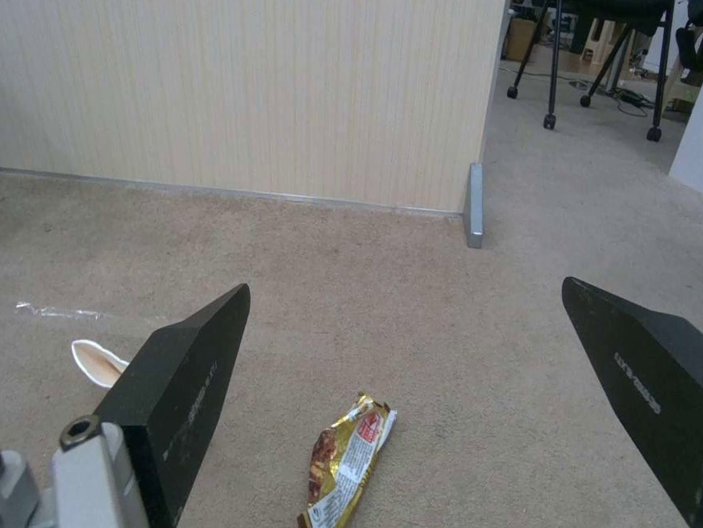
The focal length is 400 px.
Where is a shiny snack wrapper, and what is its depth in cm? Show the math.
Location: (344, 473)
Opposite edges: (309, 463), (364, 488)
Size in pixels = sqrt((364 - 309)^2 + (488 - 463)^2) = 60 px
Physical size: about 6.9 cm
Depth = focal length * physical size / size in pixels = 400 * 6.9 / 60 = 46.0 cm
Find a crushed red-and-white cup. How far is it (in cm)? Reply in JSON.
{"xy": [97, 363], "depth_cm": 46.8}
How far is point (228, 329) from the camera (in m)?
0.115
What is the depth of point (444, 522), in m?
0.459
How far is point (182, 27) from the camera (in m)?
0.873
